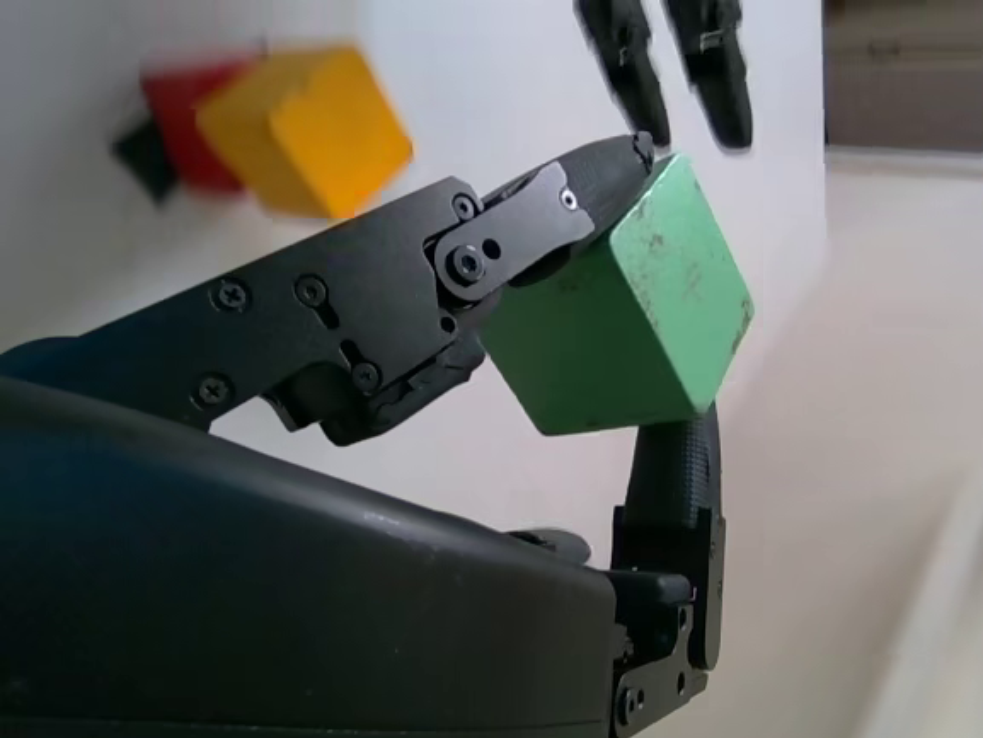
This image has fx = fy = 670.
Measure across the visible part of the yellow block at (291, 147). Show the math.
Real span ≈ 6.6 cm
Opposite edges: (243, 181), (379, 88)
Span in pixels = √((379 − 243)² + (181 − 88)²) = 165 px
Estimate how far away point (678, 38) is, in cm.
30.3
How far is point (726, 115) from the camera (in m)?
0.318
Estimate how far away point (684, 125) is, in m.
0.570
